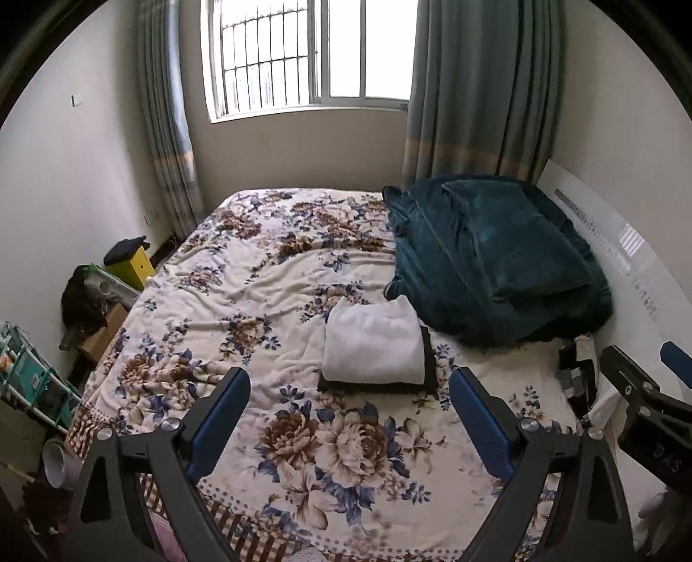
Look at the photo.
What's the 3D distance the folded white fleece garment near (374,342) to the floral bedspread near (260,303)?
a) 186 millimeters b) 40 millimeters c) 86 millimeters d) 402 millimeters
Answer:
d
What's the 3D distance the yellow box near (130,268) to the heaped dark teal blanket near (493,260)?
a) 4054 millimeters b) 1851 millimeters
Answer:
b
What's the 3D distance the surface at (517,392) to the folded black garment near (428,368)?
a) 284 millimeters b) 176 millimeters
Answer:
a
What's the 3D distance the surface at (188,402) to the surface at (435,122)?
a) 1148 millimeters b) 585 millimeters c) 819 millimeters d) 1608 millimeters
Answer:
d
